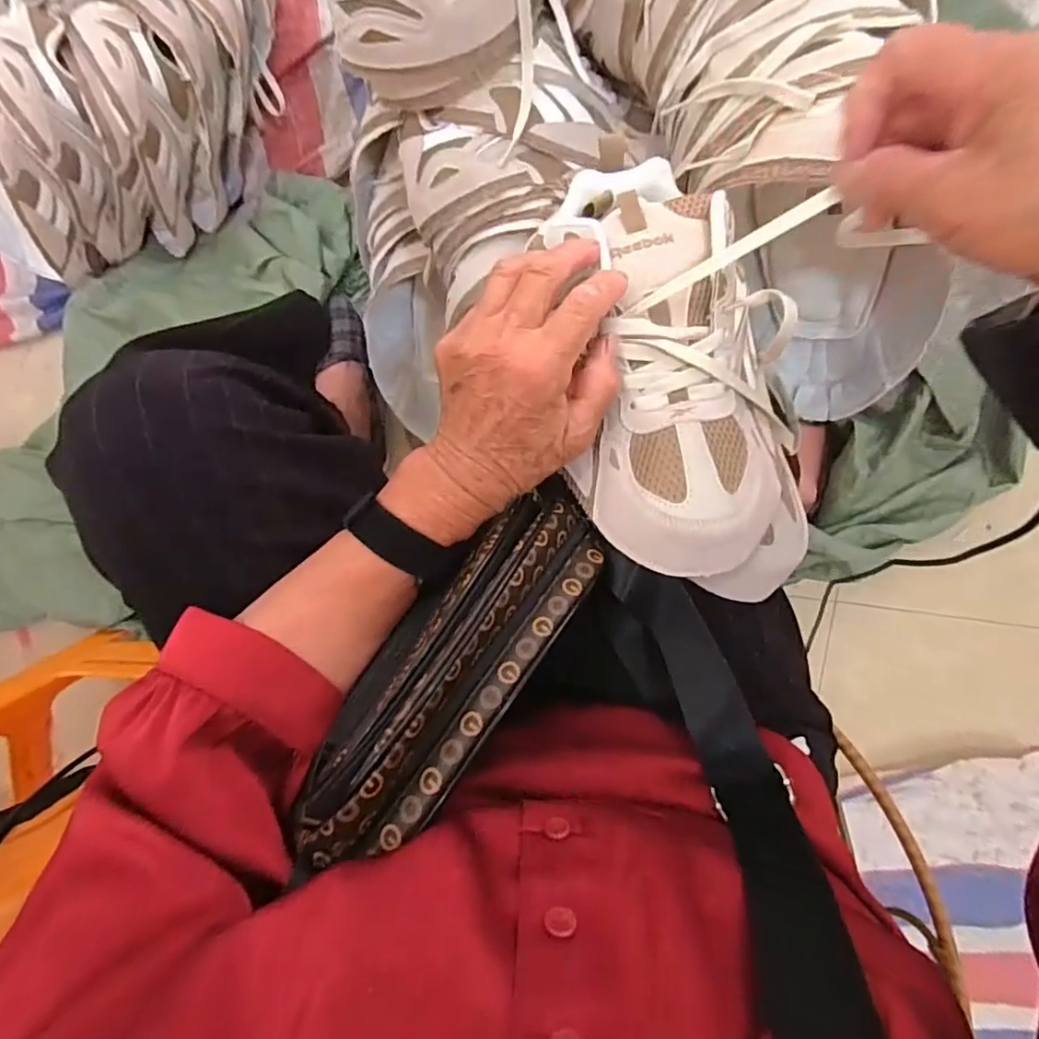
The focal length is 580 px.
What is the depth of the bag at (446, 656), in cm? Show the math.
Endpoints: (571, 491), (297, 884)
Real size: about 23.5 cm
Size in the image = sqrt((571 - 297)^2 + (884 - 491)^2) = 479 px
Depth = focal length * real size / size in the image = 580 * 23.5 / 479 = 28.5 cm
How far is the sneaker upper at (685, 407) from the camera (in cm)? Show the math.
Endpoints: (664, 159), (664, 575)
Real size: about 23.1 cm
Size in the image = 575 - 159 = 416 px
Depth = focal length * real size / size in the image = 580 * 23.1 / 416 = 32.2 cm
